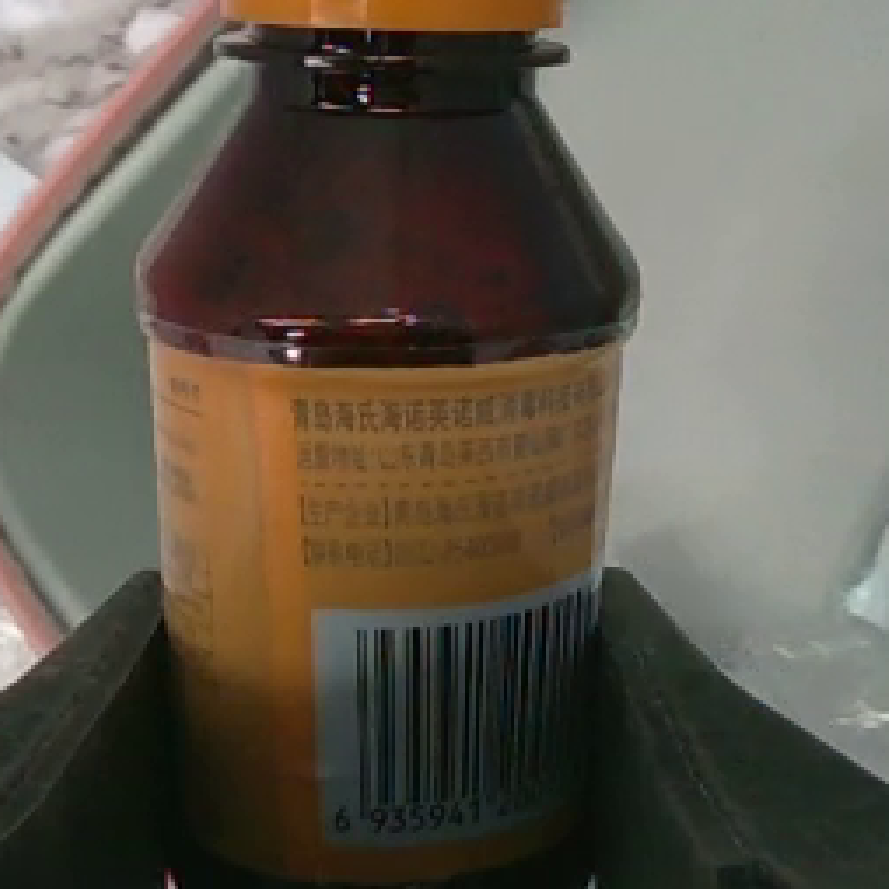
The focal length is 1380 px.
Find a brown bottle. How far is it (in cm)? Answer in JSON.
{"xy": [386, 288], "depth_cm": 10.4}
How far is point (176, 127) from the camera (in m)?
0.232
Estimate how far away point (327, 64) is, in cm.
10.5
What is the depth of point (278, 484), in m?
0.108
